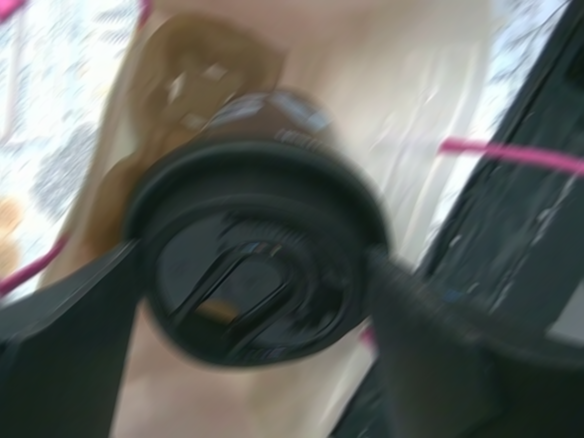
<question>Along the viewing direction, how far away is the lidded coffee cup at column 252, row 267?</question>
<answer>141 millimeters</answer>
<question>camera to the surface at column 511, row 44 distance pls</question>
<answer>415 millimeters</answer>
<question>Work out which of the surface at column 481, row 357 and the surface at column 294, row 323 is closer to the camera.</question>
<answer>the surface at column 481, row 357</answer>
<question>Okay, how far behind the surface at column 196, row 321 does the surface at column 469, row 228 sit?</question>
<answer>277 millimeters</answer>
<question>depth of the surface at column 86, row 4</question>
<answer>389 millimeters</answer>
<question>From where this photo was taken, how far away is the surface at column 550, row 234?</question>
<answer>432 millimeters</answer>
